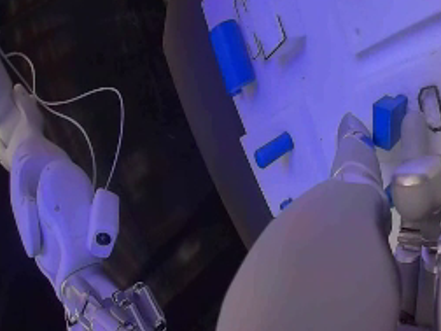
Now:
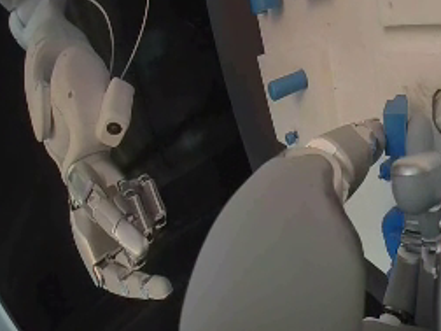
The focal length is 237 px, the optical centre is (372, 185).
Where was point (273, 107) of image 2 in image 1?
[263, 179]
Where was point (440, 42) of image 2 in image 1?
[411, 45]
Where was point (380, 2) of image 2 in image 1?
[348, 32]
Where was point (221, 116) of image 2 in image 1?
[214, 221]
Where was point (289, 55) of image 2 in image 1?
[270, 123]
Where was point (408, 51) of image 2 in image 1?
[384, 67]
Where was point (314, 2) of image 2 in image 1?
[285, 63]
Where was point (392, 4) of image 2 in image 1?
[359, 29]
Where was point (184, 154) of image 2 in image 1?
[183, 268]
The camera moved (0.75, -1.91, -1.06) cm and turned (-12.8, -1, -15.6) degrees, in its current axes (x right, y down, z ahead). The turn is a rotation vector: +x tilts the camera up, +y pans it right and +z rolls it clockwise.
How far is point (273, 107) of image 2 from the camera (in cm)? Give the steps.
Same point in image 1: (263, 179)
Lens distortion: too large to triangulate
Estimated depth ≈ 28.6 cm
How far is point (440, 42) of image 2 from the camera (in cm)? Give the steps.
Same point in image 1: (411, 45)
Lens distortion: too large to triangulate
Estimated depth ≈ 12.4 cm
